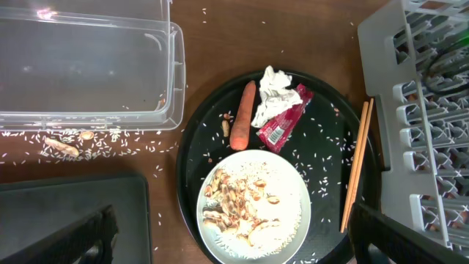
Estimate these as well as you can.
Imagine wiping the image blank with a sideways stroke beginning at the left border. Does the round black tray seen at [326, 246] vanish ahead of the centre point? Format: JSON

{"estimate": "no"}

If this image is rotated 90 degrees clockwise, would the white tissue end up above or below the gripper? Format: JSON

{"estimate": "below"}

